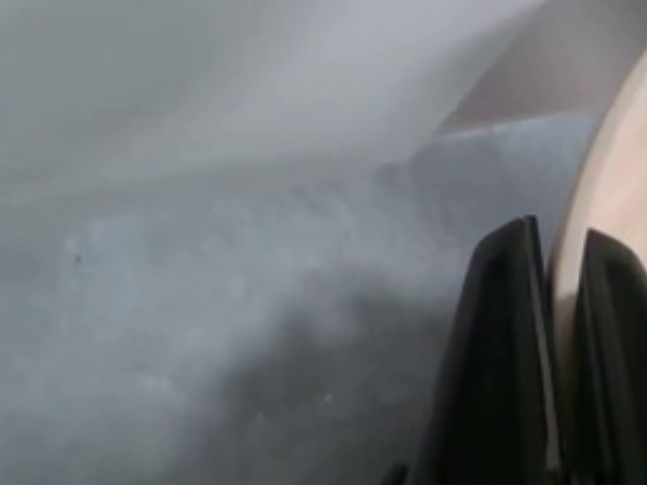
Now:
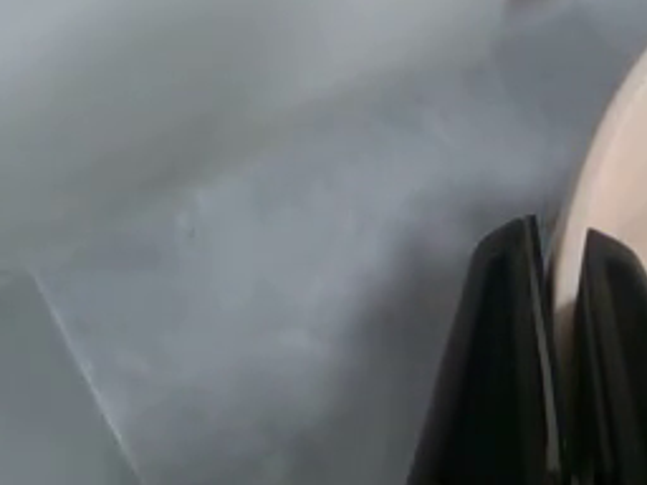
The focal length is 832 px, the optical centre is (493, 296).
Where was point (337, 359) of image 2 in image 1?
[194, 413]
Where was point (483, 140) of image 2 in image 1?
[384, 236]
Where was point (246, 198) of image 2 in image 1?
[143, 237]
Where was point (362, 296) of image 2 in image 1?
[235, 357]
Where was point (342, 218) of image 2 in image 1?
[233, 277]
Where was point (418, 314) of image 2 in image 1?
[285, 385]
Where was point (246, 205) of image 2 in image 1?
[141, 244]
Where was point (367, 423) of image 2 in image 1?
[209, 483]
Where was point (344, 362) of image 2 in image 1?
[201, 417]
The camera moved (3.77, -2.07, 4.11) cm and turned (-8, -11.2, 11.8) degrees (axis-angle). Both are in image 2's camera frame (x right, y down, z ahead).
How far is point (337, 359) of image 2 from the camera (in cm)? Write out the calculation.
In image 1: (194, 413)
Lens distortion: small
With the camera's turn undone = (194, 413) rotated by (8, 11.2, -11.8) degrees = (386, 333)
Disparity in x = 386 − 337 = 49 px
Pixels from centre = 386 − 493 = -107 px
Depth = (focal length × move right − pixels from centre × move ahead) / disparity = (832 × 3.77 − (-107) × 4.11) / 49 = (3136.64 − (-439.77)) / 49 = 3576.41 / 49 = 73.0 cm
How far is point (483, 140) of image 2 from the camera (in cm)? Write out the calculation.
In image 1: (384, 236)
Lens distortion: small
With the camera's turn undone = (384, 236) rotated by (8, 11.2, -11.8) degrees = (524, 126)
Disparity in x = 524 − 483 = 41 px
Pixels from centre = 524 − 493 = 31 px
Depth = (focal length × move right − pixels from centre × move ahead) / disparity = (832 × 3.77 − 31 × 4.11) / 41 = (3136.64 − 127.41) / 41 = 3009.23 / 41 = 73.4 cm
